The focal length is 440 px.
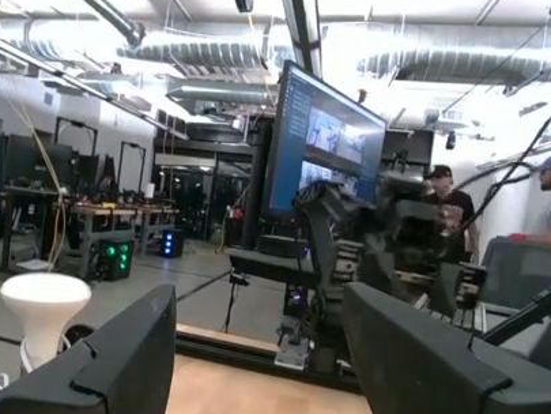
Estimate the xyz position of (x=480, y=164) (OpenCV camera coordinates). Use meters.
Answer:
(2.502, -0.524, 5.813)

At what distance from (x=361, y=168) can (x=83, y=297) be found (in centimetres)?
117.5

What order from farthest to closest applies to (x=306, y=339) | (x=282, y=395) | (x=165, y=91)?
(x=165, y=91) > (x=306, y=339) > (x=282, y=395)

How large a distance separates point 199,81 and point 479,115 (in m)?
3.50

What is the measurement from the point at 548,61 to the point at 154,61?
3.81 metres

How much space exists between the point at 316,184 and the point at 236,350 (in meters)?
0.36

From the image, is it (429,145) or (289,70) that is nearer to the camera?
(289,70)

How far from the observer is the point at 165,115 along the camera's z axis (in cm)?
585.2

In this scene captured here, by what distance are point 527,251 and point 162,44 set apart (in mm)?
3749

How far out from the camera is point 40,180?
422.7 centimetres

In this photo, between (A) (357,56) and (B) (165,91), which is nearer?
(A) (357,56)

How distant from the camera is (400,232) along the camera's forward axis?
0.55 m

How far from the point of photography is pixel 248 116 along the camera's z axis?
599.4cm

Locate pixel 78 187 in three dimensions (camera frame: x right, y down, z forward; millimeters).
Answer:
(-2142, -218, 4551)

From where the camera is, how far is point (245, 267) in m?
1.28

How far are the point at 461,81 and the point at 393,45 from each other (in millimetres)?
813

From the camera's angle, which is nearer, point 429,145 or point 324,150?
point 324,150

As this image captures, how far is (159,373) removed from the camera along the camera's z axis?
0.08m

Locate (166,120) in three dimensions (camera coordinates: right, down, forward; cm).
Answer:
(-148.1, -116.8, 585.6)

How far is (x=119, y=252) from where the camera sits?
475.3 cm

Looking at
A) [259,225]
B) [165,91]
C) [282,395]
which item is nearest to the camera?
[282,395]

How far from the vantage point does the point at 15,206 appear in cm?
406.3

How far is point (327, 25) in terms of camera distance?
4458 mm
